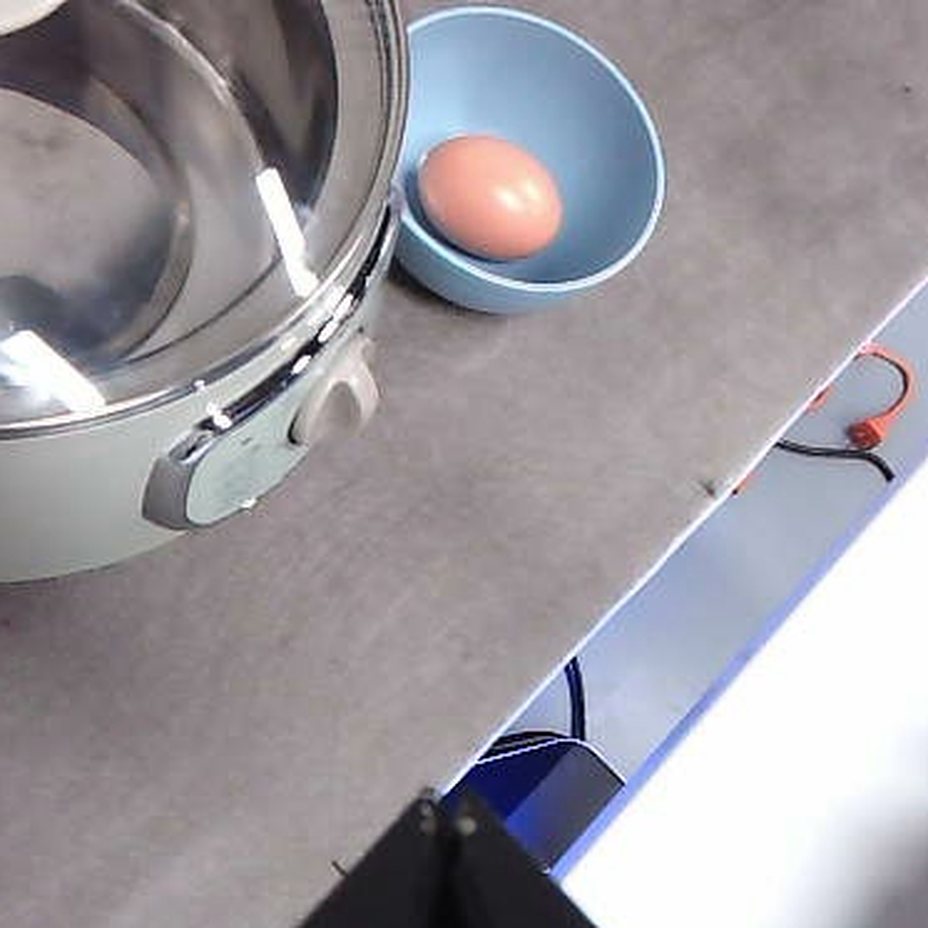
Using pixel coordinates with the origin at the top-left corner, does the brown egg at (491, 200) have a smaller x value than the lid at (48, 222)?
No
With the origin at the brown egg at (491, 200) and x increasing to the right in the image, is the lid's x coordinate positive or negative?
Negative
